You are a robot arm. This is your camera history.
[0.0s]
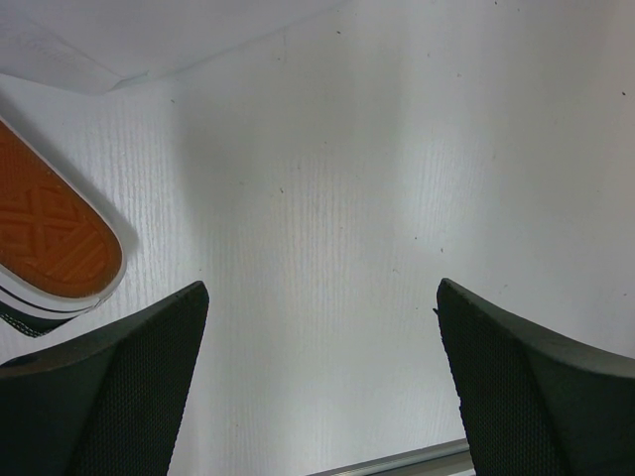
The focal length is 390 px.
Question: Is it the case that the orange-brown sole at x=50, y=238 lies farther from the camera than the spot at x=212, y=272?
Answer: no

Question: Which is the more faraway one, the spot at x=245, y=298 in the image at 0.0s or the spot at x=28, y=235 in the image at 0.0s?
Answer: spot at x=245, y=298 in the image at 0.0s

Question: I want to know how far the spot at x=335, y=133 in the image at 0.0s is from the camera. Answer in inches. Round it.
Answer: 11

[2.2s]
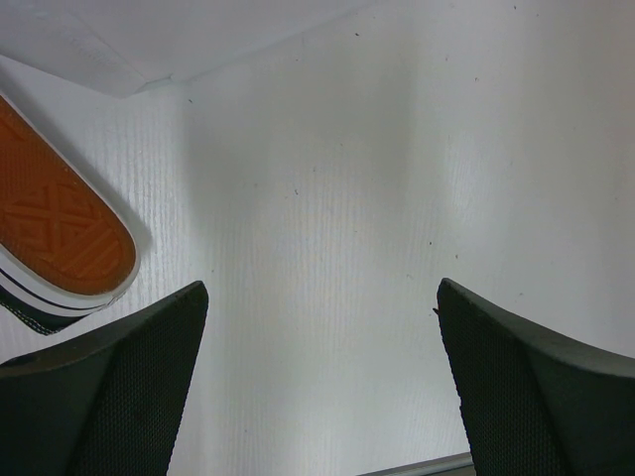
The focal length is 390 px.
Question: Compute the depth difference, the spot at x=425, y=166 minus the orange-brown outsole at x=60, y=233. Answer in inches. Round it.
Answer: 4

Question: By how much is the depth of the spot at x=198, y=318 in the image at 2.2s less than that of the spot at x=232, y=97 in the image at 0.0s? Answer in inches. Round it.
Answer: 4

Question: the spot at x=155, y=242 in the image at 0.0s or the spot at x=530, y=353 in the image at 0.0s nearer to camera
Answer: spot at x=530, y=353 in the image at 0.0s

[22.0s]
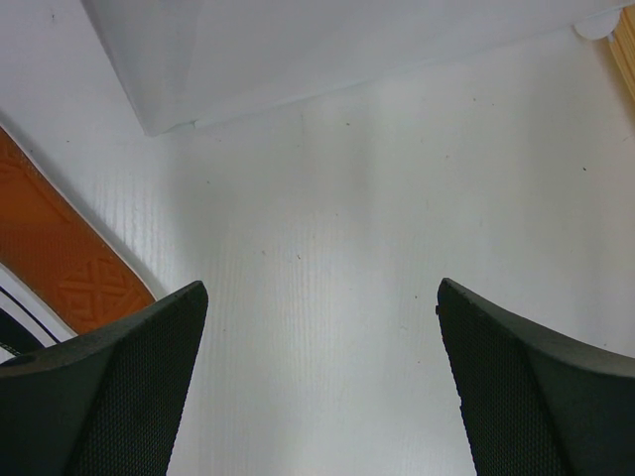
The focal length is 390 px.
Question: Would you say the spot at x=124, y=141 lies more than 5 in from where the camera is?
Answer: yes

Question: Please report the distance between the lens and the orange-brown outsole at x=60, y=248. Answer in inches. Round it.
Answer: 9

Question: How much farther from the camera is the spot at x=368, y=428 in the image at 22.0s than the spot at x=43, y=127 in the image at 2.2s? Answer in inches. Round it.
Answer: 5

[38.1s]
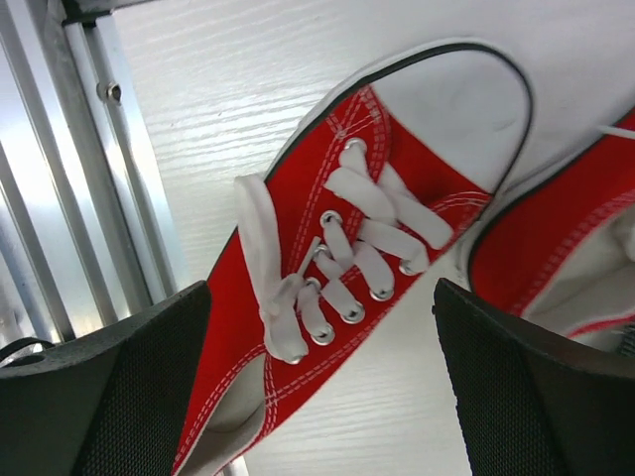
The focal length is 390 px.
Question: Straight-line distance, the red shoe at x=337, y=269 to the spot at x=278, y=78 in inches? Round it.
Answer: 4

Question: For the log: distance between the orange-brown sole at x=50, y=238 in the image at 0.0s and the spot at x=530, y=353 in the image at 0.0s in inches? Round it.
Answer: 9

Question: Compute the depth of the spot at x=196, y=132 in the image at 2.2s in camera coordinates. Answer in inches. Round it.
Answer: 10

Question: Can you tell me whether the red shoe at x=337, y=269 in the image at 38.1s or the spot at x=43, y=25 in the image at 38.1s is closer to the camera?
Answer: red shoe at x=337, y=269 in the image at 38.1s

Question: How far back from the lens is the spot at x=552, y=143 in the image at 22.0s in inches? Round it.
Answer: 15

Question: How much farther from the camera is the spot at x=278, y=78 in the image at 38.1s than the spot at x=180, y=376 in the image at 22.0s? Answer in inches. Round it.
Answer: 3

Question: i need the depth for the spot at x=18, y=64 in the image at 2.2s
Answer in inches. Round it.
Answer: 8

